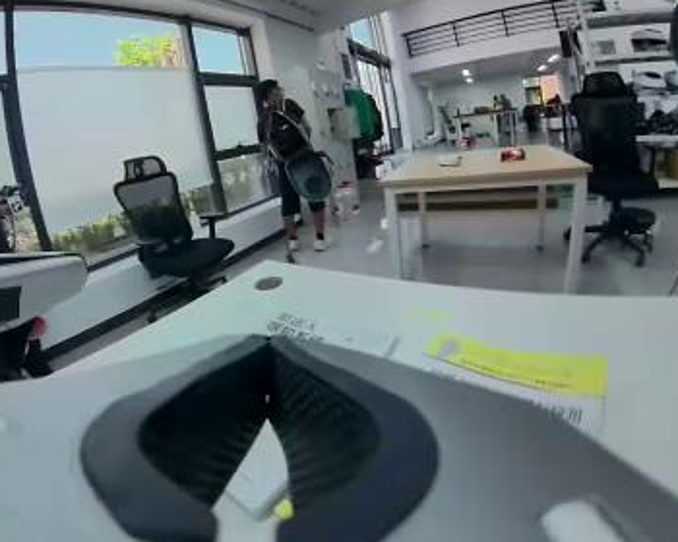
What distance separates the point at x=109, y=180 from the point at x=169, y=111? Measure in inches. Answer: About 34.1 inches.
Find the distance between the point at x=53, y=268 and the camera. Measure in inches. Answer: About 5.3 inches.
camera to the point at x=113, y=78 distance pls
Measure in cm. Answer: About 149.3 centimeters.
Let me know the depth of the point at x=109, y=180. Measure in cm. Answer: About 169.7 centimeters.
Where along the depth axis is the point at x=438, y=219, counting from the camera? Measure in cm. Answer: About 294.2 centimeters.
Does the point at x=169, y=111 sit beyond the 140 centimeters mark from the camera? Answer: Yes.
